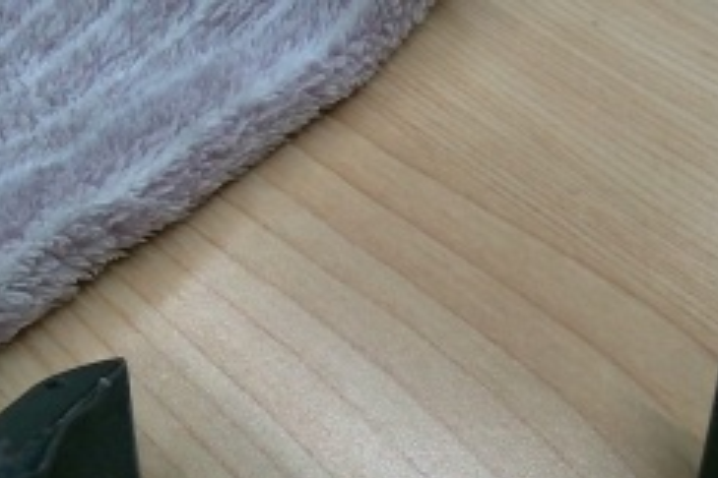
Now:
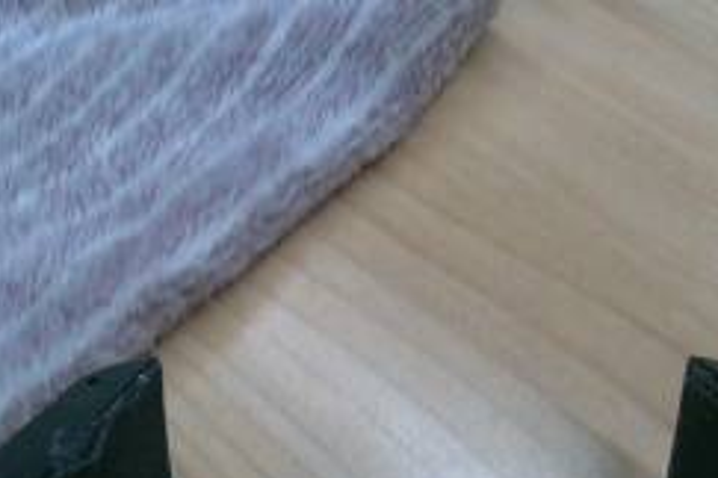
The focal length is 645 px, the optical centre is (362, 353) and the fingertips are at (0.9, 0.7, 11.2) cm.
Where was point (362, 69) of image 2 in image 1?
[324, 2]
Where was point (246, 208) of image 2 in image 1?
[188, 141]
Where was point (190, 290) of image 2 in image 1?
[120, 227]
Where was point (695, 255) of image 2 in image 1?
[678, 214]
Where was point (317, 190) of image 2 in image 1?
[270, 130]
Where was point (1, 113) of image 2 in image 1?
out of view
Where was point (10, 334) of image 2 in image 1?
out of view
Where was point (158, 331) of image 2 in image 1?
[81, 274]
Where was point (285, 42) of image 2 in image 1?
out of view
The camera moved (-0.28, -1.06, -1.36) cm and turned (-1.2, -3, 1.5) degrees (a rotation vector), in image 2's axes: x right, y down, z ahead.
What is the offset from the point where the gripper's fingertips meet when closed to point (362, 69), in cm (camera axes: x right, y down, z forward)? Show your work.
Same point in image 1: (324, 2)
Lens distortion: small
With the camera's turn undone = (324, 2) rotated by (1.2, 3, -1.5) degrees = (348, -14)
Disparity in y = -14 - 69 = -83 px
Pixels from centre = -14 - 353 = -367 px
Depth = (focal length * move down - pixels from centre * move ahead) / disparity = (645 * (-1.06) - (-367) * (-1.36)) / (-83) = (-683.7 - 499.12) / (-83) = -1182.82 / (-83) = 14.3 cm
Right of the camera = (x - centre x) * depth / focal length = (362 - 362) * 14.3 / 645 = 0.0 cm
Down from the camera = (y - centre y) * depth / focal length = (69 - 353) * 14.3 / 645 = -6.3 cm
From the fingertips = (right, down, depth) - fingertips = (0.0, -6.3, 14.3) - (0.9, 0.7, 11.2) = (-0.9, -7.0, 3.1) cm
Would closing now pinch that exact spot? no
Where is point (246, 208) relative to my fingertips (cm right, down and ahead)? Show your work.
Same point in image 1: (188, 141)
Lens distortion: small
With the camera's turn undone = (188, 141) rotated by (1.2, 3, -1.5) degrees = (217, 133)
Disparity in y = 133 - 208 = -75 px
Pixels from centre = 133 - 353 = -220 px
Depth = (focal length * move down - pixels from centre * move ahead) / disparity = (645 * (-1.06) - (-220) * (-1.36)) / (-75) = (-683.7 - 299.2) / (-75) = -982.9 / (-75) = 13.1 cm
Right of the camera = (x - centre x) * depth / focal length = (246 - 362) * 13.1 / 645 = -2.4 cm
Down from the camera = (y - centre y) * depth / focal length = (208 - 353) * 13.1 / 645 = -2.9 cm
From the fingertips = (right, down, depth) - fingertips = (-2.4, -2.9, 13.1) - (0.9, 0.7, 11.2) = (-3.3, -3.6, 1.9) cm
Would closing now pinch that exact spot? no
